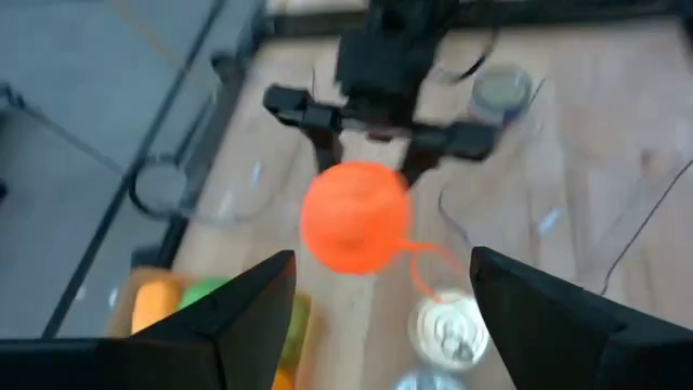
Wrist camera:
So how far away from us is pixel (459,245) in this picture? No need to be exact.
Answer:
Depth: 17 inches.
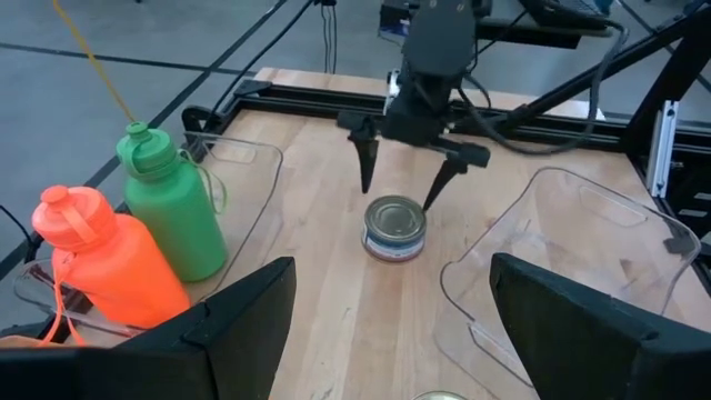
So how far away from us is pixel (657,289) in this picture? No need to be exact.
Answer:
Depth: 17 inches.
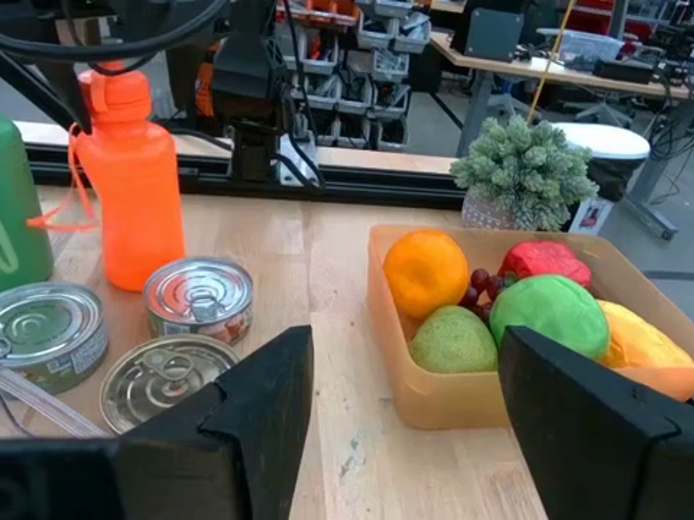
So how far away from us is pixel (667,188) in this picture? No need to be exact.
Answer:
Depth: 120 inches.
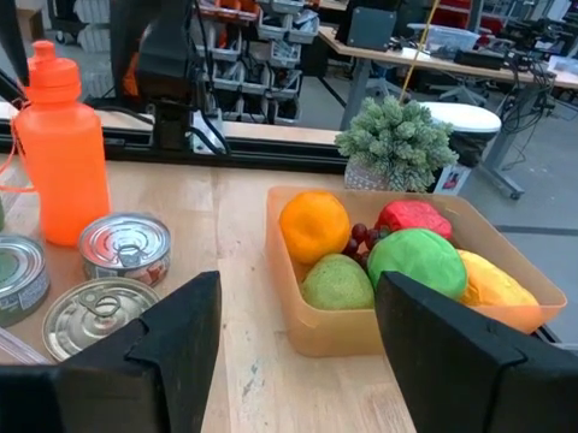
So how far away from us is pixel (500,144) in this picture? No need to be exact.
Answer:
Depth: 110 inches.
